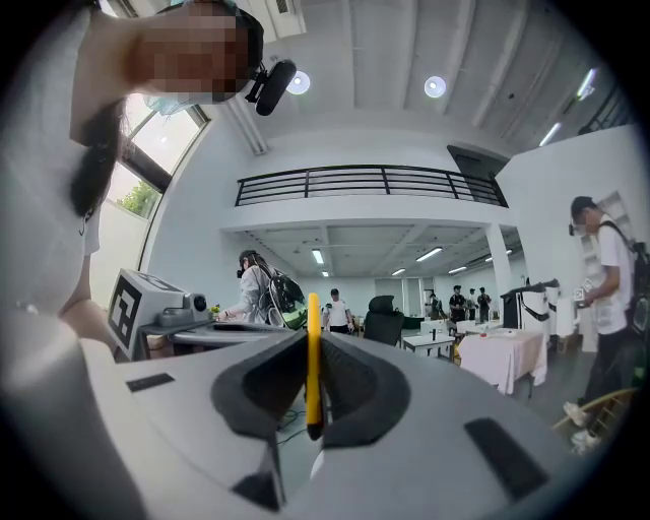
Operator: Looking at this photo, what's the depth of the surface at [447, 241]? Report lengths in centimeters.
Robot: I'd say 328.7 centimeters.
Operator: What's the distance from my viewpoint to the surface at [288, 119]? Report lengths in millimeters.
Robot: About 2895 millimeters from the camera.
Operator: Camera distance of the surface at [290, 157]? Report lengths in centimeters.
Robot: 304.8 centimeters from the camera.
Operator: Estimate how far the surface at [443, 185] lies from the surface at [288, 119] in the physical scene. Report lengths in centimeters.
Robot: Roughly 381.5 centimeters in a straight line.
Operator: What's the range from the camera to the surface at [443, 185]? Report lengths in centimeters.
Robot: The camera is 250.5 centimeters from the surface at [443, 185].
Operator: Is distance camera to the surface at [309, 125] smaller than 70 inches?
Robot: No.
